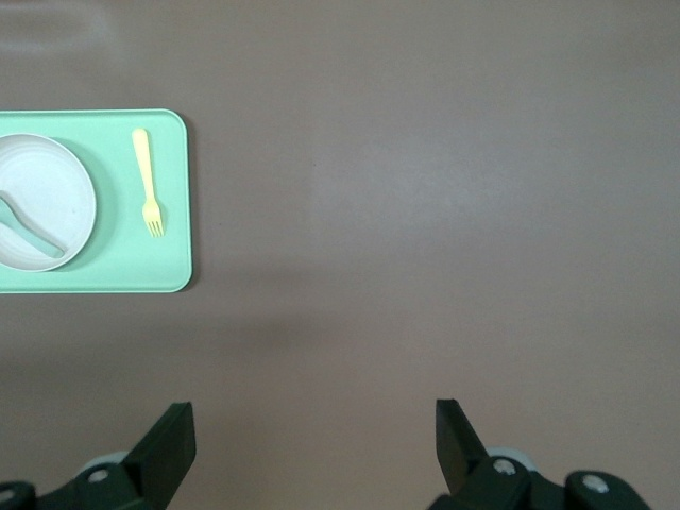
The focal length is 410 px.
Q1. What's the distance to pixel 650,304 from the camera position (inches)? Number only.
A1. 23.5

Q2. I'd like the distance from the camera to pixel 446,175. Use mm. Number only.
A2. 588

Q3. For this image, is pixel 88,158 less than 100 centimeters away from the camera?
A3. yes

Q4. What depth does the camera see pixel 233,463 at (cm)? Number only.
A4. 63.4

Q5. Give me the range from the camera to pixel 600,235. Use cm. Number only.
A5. 58.9

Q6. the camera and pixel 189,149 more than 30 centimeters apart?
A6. yes

